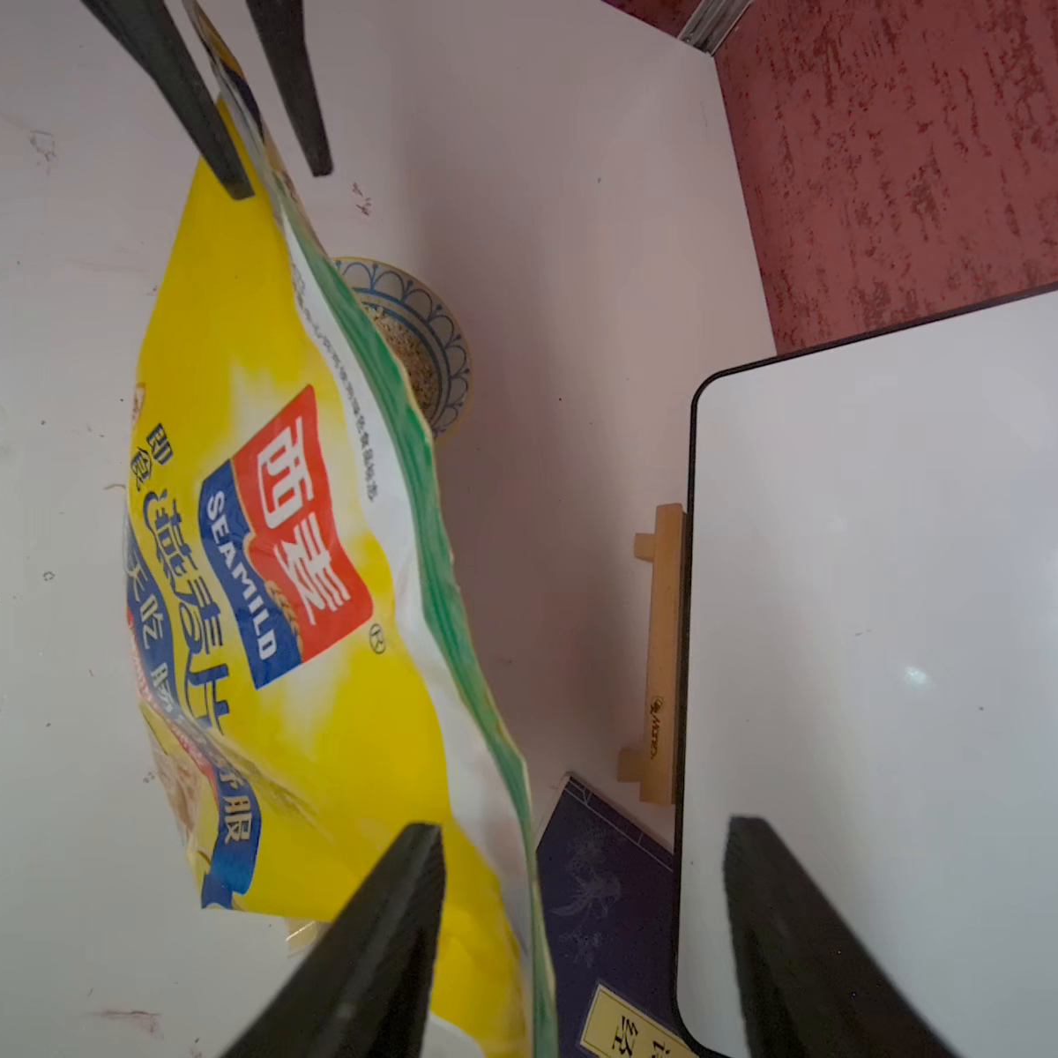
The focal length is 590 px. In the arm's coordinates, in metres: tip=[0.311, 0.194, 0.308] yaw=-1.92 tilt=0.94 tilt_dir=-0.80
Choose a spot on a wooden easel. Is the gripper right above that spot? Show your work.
Wooden easel: at (649, 758)
Going straight down, the gripper lands at: (504, 833)
Gap right in the picture ≈ 0.194 m
Gap up in the picture ≈ 0.010 m
Picture right, in the arm's axes = (cos(yaw), sin(yaw)) = (cos(-1.92), sin(-1.92)) = (-0.342, -0.940)
Picture up, in the arm's axes = (-sin(yaw), cos(yaw)) = (0.940, -0.342)
Move = gap right × picture right + gap up × picture up = 0.194 × (-0.342, -0.940) + 0.010 × (0.940, -0.342) = (-0.057, -0.186) m
New position = tip + move = (0.311, 0.194) + (-0.057, -0.186) = (0.254, 0.008) m
Distance to move = √((-0.057)² + (-0.186)²) = 0.195 m
Lined up (within 0.02 m)? 0.195 ≥ 0.02, so no
